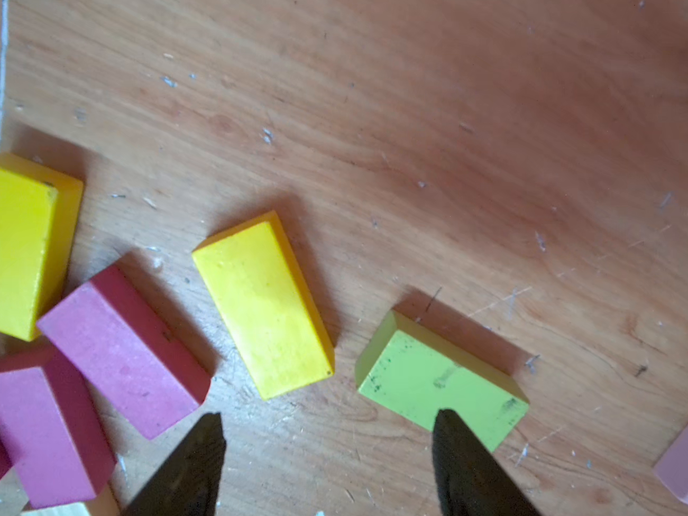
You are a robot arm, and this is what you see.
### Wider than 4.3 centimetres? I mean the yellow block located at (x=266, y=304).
No

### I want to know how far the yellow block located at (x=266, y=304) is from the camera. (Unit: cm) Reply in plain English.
The yellow block located at (x=266, y=304) lies at roughly 12.8 centimetres from the camera.

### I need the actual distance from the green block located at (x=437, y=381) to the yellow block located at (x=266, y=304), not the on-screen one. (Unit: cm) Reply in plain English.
The estimated distance from the yellow block located at (x=266, y=304) to the green block located at (x=437, y=381) is 6.9 centimetres.

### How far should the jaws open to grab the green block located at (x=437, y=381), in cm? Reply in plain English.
The width across the green block located at (x=437, y=381) works out to 3.3 centimetres.

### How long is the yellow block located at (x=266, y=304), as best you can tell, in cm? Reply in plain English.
The real-world length of the yellow block located at (x=266, y=304) comes to approximately 6.2 centimetres.

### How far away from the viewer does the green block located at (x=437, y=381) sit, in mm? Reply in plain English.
In camera coordinates, the green block located at (x=437, y=381) has a depth of 134 millimetres.

